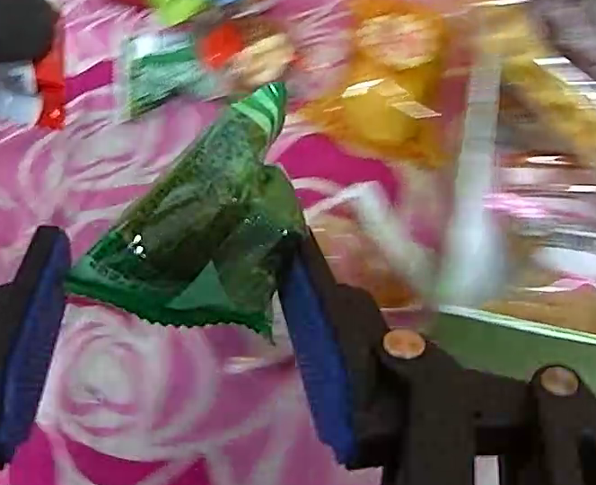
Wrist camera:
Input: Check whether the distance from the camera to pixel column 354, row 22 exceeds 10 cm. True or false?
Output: true
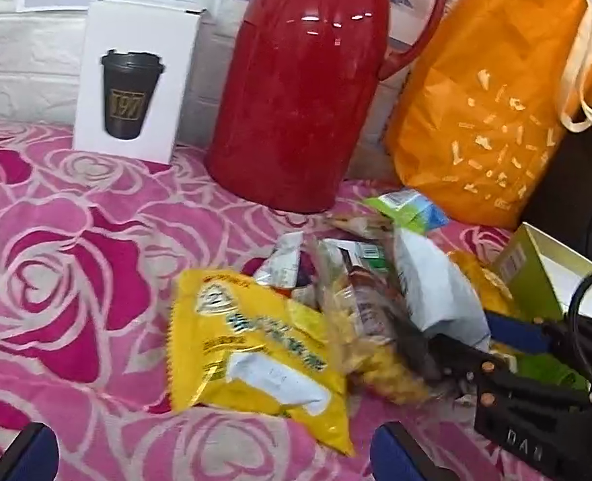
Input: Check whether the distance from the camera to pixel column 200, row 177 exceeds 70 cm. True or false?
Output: false
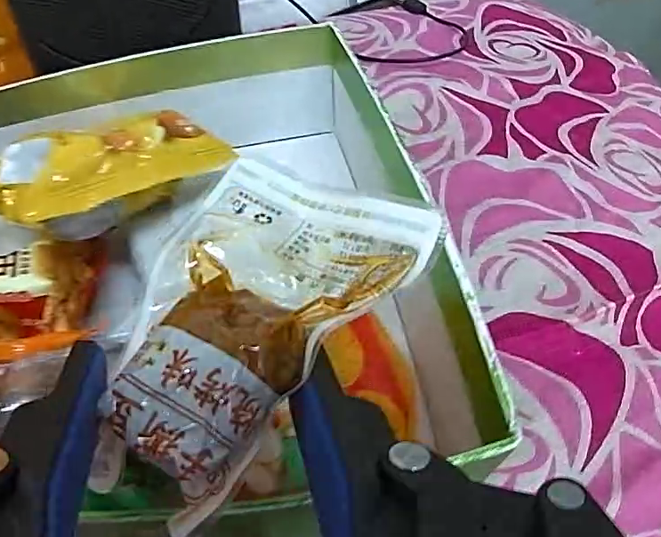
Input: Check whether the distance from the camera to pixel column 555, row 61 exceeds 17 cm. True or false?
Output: true
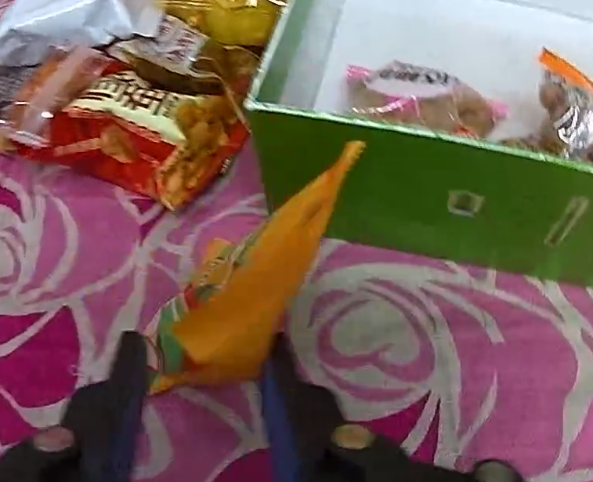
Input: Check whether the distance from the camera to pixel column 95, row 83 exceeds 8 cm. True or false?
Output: true
